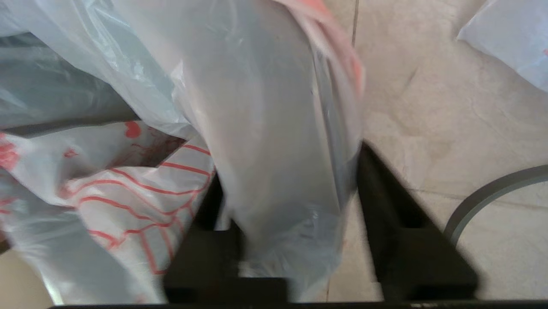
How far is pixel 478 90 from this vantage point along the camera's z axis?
32.1 centimetres

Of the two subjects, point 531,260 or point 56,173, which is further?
point 531,260

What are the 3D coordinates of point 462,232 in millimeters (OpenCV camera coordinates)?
(262, 109, 381)

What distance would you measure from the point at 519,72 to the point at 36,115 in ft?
1.281

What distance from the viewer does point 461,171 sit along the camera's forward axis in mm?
357

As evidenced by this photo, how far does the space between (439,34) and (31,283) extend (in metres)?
1.066

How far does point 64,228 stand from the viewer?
177mm

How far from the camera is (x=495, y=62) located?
30.5 centimetres

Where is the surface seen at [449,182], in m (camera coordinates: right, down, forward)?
(0.233, 0.037, 0.366)

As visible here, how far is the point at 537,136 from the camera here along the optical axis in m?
0.318

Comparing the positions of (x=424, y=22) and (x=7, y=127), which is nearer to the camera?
(x=7, y=127)

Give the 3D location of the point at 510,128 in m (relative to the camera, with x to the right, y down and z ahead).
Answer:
(0.280, -0.031, 0.324)

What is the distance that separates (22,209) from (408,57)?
0.389 meters

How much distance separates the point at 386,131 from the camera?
1.204 feet

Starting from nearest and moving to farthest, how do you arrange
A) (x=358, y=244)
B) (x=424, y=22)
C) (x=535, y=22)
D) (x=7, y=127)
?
1. (x=7, y=127)
2. (x=535, y=22)
3. (x=424, y=22)
4. (x=358, y=244)

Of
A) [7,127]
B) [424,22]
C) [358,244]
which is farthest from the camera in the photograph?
[358,244]

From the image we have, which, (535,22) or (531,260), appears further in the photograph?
(531,260)

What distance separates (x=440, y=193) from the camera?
14.73 inches

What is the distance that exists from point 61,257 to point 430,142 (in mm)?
393

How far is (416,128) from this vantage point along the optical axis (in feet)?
1.166

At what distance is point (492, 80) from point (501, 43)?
2.56 inches

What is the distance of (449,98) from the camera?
332 mm
